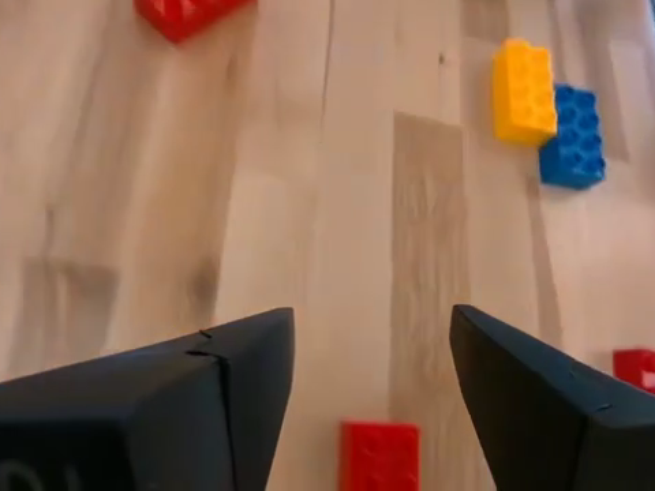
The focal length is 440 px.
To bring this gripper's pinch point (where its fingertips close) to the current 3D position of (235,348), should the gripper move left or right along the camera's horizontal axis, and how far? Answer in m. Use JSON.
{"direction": "left", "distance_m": 0.027}

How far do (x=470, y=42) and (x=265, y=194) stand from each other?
186 mm

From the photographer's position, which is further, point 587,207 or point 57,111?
point 587,207

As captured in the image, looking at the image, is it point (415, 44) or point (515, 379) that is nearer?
point (515, 379)

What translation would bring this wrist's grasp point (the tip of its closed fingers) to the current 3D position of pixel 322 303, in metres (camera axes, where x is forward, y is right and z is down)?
(0.109, -0.014, 0.009)

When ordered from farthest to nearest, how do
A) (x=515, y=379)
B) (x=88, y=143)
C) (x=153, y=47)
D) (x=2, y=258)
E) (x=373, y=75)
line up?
(x=373, y=75) > (x=153, y=47) > (x=88, y=143) > (x=2, y=258) > (x=515, y=379)

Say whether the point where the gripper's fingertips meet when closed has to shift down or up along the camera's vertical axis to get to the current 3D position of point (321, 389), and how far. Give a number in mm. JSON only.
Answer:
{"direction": "down", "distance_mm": 47}

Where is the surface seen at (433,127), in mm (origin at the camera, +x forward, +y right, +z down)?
(270, 65, -72)

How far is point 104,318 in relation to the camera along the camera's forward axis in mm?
192

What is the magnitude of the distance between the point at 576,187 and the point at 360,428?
0.675 feet

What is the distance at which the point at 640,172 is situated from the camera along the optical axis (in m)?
0.303

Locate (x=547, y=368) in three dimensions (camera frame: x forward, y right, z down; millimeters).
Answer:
(70, 36, 20)

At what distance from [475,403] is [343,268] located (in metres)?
0.139

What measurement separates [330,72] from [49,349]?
0.204 metres

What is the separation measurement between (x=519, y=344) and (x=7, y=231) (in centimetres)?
21.0

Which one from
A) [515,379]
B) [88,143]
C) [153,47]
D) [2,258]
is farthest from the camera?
[153,47]

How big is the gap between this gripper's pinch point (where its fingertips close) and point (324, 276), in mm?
115

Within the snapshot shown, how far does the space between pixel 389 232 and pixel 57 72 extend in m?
0.187

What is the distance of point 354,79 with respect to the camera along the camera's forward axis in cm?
26.7

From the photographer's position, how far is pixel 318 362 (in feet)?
0.685

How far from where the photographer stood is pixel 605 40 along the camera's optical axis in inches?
13.33

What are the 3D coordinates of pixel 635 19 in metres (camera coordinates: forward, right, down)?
(0.356, 0.252, -0.185)

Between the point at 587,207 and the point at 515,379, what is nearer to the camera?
the point at 515,379

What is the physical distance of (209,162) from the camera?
22.7cm

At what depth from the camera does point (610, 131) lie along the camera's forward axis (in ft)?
1.013

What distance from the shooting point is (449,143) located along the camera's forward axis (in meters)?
0.269

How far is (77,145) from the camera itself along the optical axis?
0.699 ft
